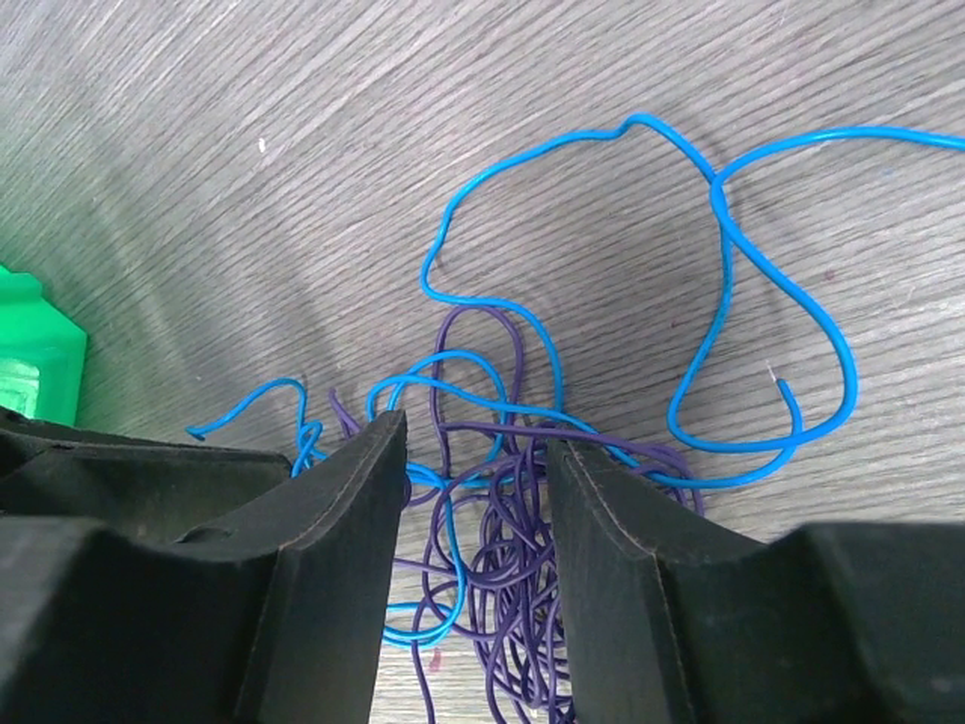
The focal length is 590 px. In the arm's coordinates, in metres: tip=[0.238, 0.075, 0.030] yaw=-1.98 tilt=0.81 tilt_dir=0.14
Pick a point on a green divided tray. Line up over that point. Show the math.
Green divided tray: at (41, 346)
Where the gripper would land: (492, 421)
Gap right in the picture ~ -0.189 m
Gap up in the picture ~ 0.006 m
Picture right, in the arm's axes = (cos(yaw), sin(yaw)) = (cos(-1.98), sin(-1.98)) = (-0.398, -0.917)
Picture up, in the arm's axes = (-sin(yaw), cos(yaw)) = (0.917, -0.398)
Move = gap right * picture right + gap up * picture up = -0.189 * (-0.398, -0.917) + 0.006 * (0.917, -0.398) = (0.081, 0.171) m
Goal = tip + move = (0.238, 0.075) + (0.081, 0.171) = (0.319, 0.246) m
Distance to move = sqrt(0.081**2 + 0.171**2) = 0.189 m
Lined up before moving (within 0.02 m)? 0.189 >= 0.02, so no
